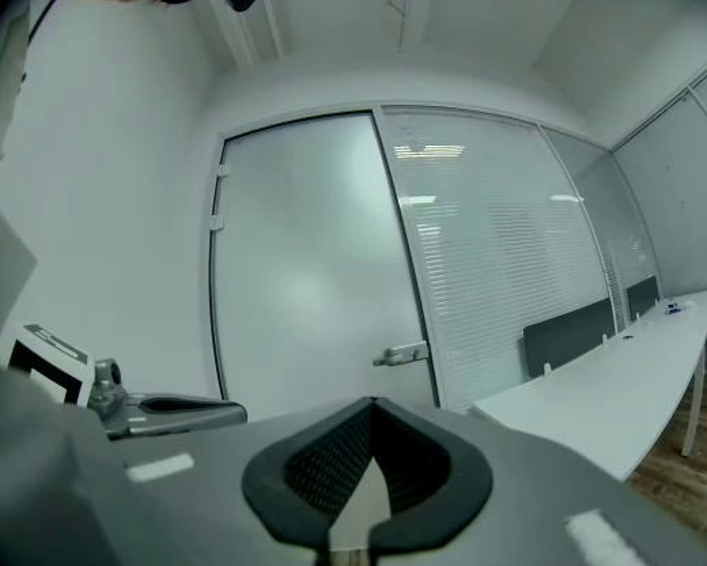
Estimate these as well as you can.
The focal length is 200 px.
<question>How far are the handle seen at (x=404, y=357) and point (x=397, y=290) from each other, in inches? Roughly is fine.</question>
<answer>10</answer>
<question>How far are point (x=403, y=211) and point (x=556, y=331) from each other, in inches? Roughly is fine.</question>
<answer>34</answer>
<question>How far are point (x=211, y=155) and point (x=513, y=309) from each other, in inches? Roughly is fine.</question>
<answer>68</answer>
